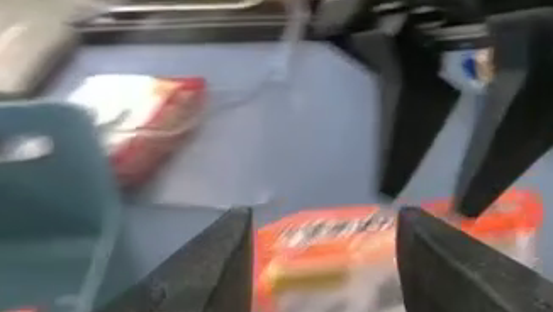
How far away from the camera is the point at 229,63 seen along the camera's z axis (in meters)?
0.540

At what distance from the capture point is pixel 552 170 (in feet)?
1.265

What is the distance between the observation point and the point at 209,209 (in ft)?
1.334

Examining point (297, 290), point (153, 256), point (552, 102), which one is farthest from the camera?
point (153, 256)

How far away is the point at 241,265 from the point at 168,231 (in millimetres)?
320

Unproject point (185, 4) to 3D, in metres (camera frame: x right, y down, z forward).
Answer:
(-0.104, -0.173, 0.619)

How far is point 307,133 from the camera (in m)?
0.453

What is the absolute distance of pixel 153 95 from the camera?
0.460m

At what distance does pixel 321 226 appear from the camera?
0.247 meters

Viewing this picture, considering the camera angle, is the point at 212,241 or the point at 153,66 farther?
the point at 153,66

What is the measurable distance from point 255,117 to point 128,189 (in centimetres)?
12.2

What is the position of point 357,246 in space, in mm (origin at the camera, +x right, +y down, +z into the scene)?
(34, 39, 238)

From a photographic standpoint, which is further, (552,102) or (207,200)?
(207,200)

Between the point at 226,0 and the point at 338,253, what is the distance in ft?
1.447

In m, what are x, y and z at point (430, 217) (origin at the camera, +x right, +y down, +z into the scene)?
(0.028, 0.011, 0.100)

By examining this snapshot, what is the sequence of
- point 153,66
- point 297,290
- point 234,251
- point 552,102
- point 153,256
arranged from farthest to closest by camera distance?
point 153,66 > point 153,256 > point 297,290 > point 552,102 > point 234,251

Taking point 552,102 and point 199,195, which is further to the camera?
point 199,195

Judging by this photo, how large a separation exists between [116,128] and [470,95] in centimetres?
28.8

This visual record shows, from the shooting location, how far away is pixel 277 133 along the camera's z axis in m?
0.457

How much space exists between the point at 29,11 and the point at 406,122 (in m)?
2.784

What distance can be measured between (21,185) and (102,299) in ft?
0.399

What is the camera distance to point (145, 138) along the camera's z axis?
0.427 m

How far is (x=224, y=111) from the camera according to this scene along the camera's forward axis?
48.8cm
